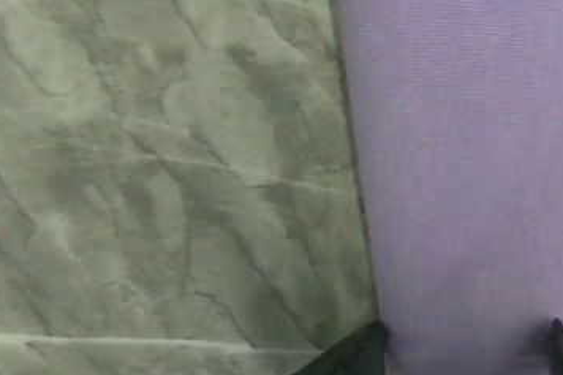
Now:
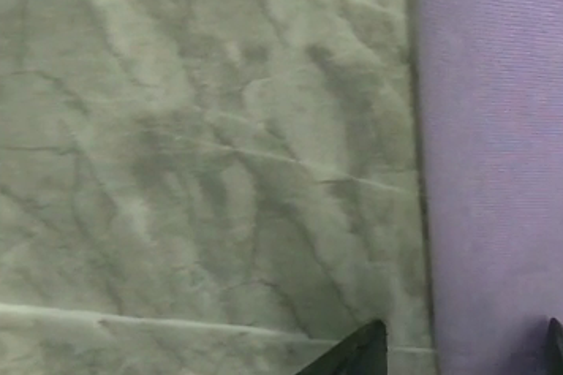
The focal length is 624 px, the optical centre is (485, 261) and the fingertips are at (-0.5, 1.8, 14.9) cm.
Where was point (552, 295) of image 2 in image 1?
[502, 290]
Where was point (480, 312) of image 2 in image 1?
[428, 311]
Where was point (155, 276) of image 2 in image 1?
[83, 293]
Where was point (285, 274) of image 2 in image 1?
[222, 284]
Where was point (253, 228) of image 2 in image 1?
[185, 238]
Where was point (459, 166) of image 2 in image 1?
[393, 166]
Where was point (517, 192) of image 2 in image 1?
[456, 188]
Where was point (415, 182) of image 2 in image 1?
[351, 183]
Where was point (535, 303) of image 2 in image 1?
[485, 299]
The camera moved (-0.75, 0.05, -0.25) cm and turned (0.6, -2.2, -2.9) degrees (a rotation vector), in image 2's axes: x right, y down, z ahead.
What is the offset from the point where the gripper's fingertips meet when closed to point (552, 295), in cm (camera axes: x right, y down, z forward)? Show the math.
Same point in image 1: (502, 290)
Lens distortion: small
With the camera's turn undone = (502, 290) rotated by (-0.6, 2.2, 2.9) degrees = (524, 298)
Parallax in x = 524 - 552 = -28 px
Pixels from centre = 524 - 485 = 39 px
Depth = (focal length * move right - pixels from centre * move ahead) / parallax = (624 * (-0.75) - 39 * (-0.25)) / (-28) = (-468 - (-9.75)) / (-28) = -458.25 / (-28) = 16.4 cm
Right of the camera = (x - centre x) * depth / focal length = (552 - 485) * 16.4 / 624 = 1.8 cm
Down from the camera = (y - centre y) * depth / focal length = (295 - 261) * 16.4 / 624 = 0.9 cm
From the fingertips = (right, down, depth) - fingertips = (1.8, 0.9, 16.4) - (-0.5, 1.8, 14.9) = (2.3, -0.9, 1.5) cm
Would closing now pinch that exact spot? no
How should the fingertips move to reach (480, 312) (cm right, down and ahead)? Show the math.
Same point in image 1: (428, 311)
Lens distortion: small
With the camera's turn undone = (428, 311) rotated by (-0.6, 2.2, 2.9) degrees = (449, 315)
Parallax in x = 449 - 480 = -31 px
Pixels from centre = 449 - 485 = -36 px
Depth = (focal length * move right - pixels from centre * move ahead) / parallax = (624 * (-0.75) - (-36) * (-0.25)) / (-31) = (-468 - 9) / (-31) = -477 / (-31) = 15.4 cm
Right of the camera = (x - centre x) * depth / focal length = (480 - 485) * 15.4 / 624 = -0.1 cm
Down from the camera = (y - centre y) * depth / focal length = (312 - 261) * 15.4 / 624 = 1.3 cm
From the fingertips = (right, down, depth) - fingertips = (-0.1, 1.3, 15.4) - (-0.5, 1.8, 14.9) = (0.4, -0.5, 0.5) cm
Would closing now pinch that exact spot? maybe
